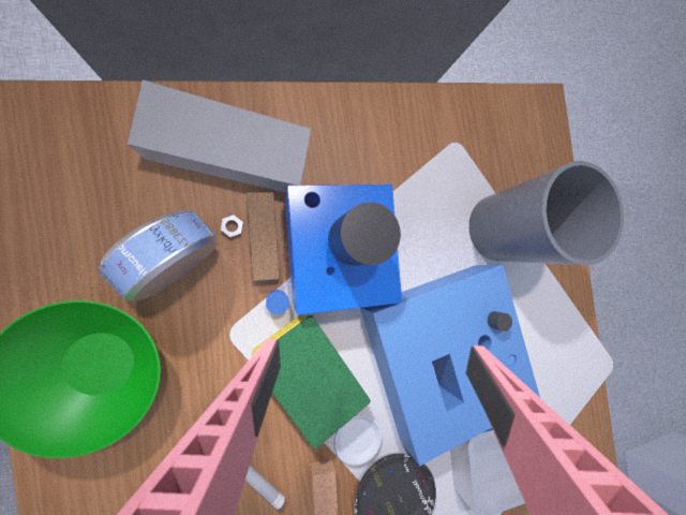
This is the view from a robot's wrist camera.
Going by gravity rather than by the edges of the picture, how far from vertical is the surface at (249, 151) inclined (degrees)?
around 90 deg

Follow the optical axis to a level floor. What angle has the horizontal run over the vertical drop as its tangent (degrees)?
around 14 deg

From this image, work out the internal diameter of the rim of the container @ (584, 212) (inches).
around 4 inches

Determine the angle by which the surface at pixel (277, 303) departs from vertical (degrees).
around 90 deg

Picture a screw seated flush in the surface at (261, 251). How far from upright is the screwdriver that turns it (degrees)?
around 0 deg

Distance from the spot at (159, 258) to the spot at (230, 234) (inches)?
around 3 inches

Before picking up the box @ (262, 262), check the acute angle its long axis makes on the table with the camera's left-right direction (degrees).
around 85 deg

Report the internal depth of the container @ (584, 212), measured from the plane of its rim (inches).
around 4 inches

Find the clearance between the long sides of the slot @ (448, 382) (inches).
around 1 inch

